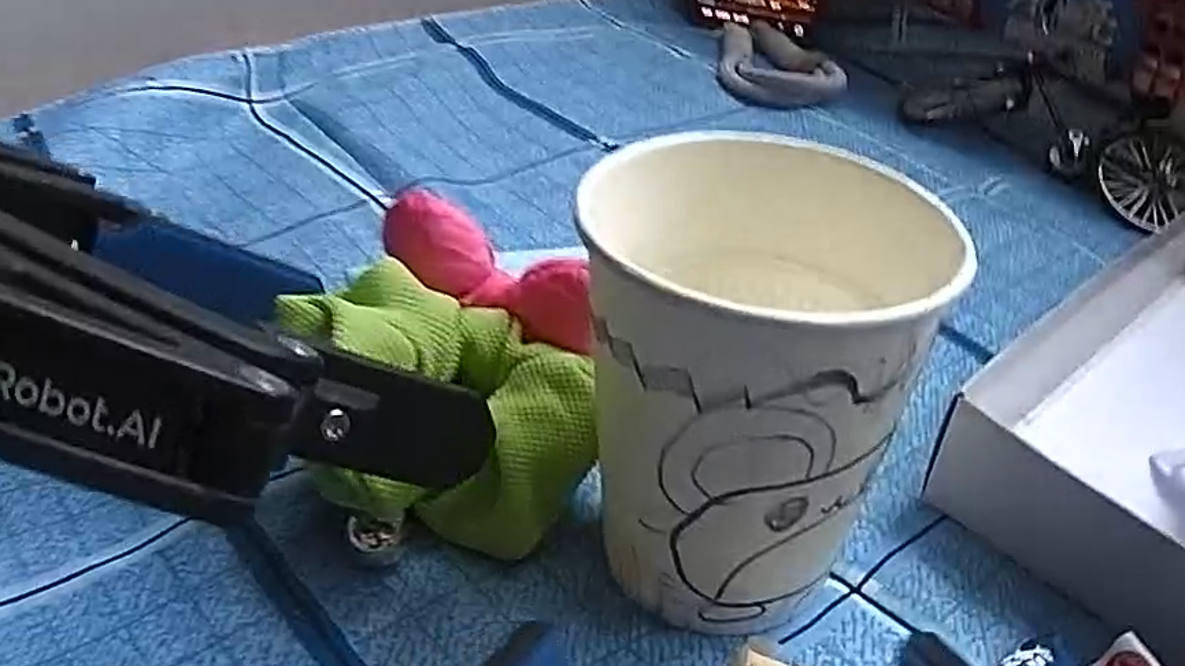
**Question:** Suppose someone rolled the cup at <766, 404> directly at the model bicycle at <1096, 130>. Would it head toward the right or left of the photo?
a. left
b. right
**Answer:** b

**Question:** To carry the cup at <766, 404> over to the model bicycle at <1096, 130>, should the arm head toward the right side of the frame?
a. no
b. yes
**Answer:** b

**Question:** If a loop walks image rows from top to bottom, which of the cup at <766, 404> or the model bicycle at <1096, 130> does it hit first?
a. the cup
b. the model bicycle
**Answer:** b

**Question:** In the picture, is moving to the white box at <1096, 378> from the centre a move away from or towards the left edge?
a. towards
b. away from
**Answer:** b

